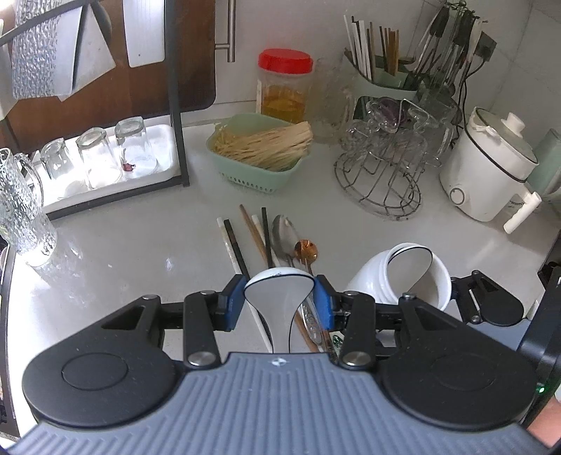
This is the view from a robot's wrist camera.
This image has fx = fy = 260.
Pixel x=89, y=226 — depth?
Roughly 30.4 centimetres from the viewpoint.
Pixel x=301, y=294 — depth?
Roughly 15.0 centimetres from the viewpoint.
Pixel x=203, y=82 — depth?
Roughly 34.8 centimetres from the viewpoint.
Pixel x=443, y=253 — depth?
Roughly 36.3 centimetres from the viewpoint.
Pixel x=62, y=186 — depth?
Roughly 31.8 centimetres from the viewpoint.
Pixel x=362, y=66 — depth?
Roughly 39.5 centimetres from the viewpoint.
